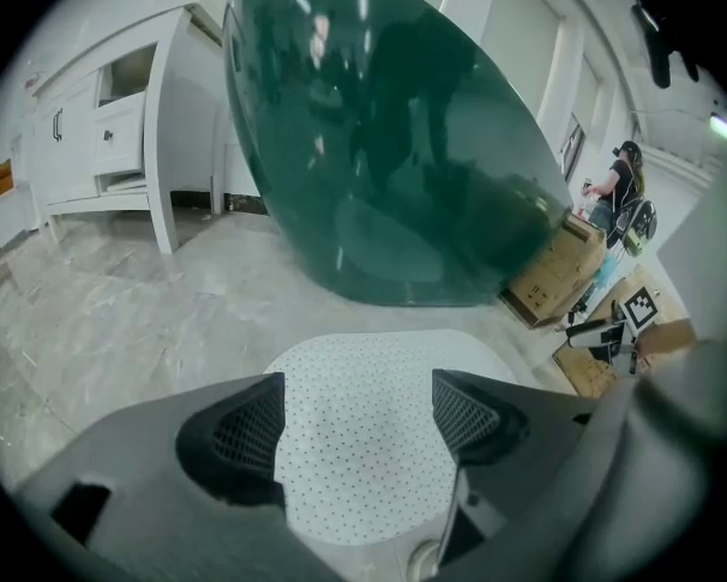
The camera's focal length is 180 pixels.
How far does the dark green bathtub at (383, 135) lie from the point of view of this shot? Report lengths in metres.
Answer:
0.199 meters
For my depth test, please say which of pixel (246, 189) and pixel (200, 301) is the farther object.
Answer:
pixel (246, 189)
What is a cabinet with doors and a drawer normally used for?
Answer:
Storing things
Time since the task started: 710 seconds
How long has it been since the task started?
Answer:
710 seconds
Compute the depth of pixel (413, 153) in camera coordinates. Report lengths in metres.
Answer:
0.222 meters
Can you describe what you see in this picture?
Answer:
Your gripper is in front of a white oval surface dotted with small holes, with a large glossy dark green object beyond it, a white cabinet on the left, and a person and cardboard boxes on the right.
If I'm looking through this camera, how far away is pixel (302, 319)? Report lengths in metres.
Answer:
0.410 meters
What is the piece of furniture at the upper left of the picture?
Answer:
A white cabinet
